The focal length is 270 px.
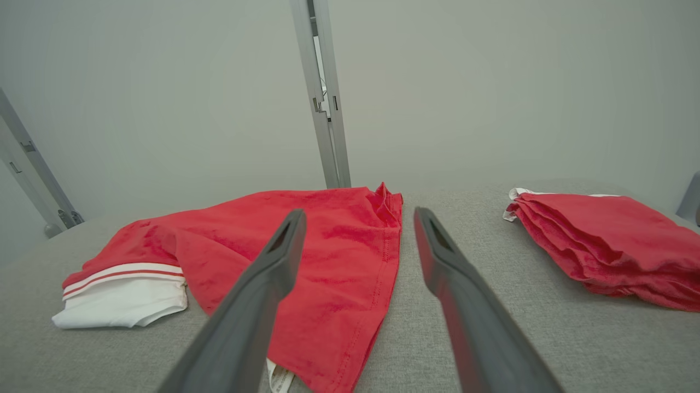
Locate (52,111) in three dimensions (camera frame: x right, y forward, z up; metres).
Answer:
(-0.920, 0.787, 0.266)

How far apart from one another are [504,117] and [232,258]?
0.686 meters

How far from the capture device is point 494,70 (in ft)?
2.017

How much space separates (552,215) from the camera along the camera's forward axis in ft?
0.902

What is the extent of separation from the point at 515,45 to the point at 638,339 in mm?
617

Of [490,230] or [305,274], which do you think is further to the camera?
[490,230]

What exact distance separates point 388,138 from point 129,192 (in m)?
0.884

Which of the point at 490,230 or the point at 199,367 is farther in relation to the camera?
the point at 490,230

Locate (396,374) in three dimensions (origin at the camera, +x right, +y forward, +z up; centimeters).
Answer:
(3.6, 19.6, -13.2)

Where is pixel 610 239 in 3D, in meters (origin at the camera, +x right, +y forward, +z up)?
(0.223, 0.219, -0.037)

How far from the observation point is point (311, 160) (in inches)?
30.36

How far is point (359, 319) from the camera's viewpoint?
0.733ft

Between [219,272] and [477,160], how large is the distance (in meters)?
0.674

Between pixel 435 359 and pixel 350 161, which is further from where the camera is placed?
pixel 350 161

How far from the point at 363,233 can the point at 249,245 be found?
0.138m

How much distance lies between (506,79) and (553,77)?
107mm

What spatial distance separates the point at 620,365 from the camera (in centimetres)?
17.9

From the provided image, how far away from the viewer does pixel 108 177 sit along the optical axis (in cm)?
87.9

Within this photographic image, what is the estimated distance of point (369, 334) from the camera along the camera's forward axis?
0.685 ft

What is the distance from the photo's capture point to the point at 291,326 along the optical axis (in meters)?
0.210

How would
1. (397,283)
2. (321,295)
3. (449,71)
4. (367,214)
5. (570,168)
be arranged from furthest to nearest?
(570,168) > (449,71) > (367,214) > (397,283) > (321,295)

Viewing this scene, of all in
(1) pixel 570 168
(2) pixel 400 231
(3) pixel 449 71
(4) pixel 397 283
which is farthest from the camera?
(1) pixel 570 168

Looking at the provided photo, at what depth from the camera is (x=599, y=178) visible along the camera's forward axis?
2.298ft
